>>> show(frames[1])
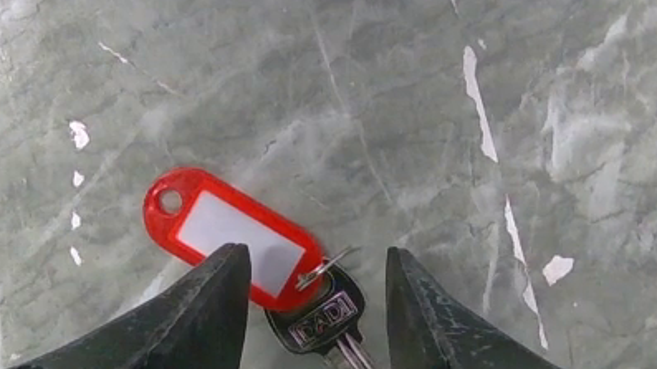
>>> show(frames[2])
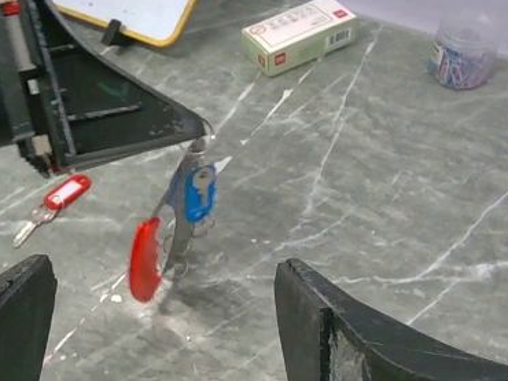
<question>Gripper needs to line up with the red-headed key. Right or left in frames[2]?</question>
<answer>left</answer>
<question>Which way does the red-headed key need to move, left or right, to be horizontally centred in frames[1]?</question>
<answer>right</answer>
